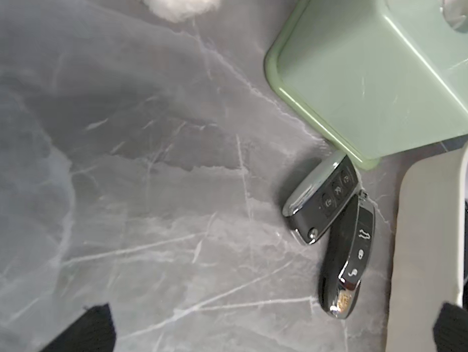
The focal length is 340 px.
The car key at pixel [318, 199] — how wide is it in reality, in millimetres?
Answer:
approximately 34 mm
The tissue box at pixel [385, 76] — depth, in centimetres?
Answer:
approximately 19.5 cm
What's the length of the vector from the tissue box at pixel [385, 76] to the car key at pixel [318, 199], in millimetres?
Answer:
approximately 84 mm
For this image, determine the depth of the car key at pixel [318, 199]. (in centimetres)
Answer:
approximately 22.1 cm
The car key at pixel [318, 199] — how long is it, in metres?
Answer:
approximately 0.063 m
